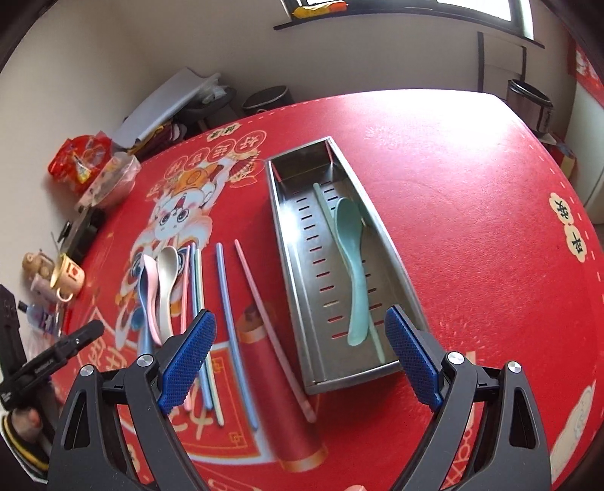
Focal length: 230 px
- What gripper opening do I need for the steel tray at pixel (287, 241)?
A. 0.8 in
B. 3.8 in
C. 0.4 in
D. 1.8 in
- B
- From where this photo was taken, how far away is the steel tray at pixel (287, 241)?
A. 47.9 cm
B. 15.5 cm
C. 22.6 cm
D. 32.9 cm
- C
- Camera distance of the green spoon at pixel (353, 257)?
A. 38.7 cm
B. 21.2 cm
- B
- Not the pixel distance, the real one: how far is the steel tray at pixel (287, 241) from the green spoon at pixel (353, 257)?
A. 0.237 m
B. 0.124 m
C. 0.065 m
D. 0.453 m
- C
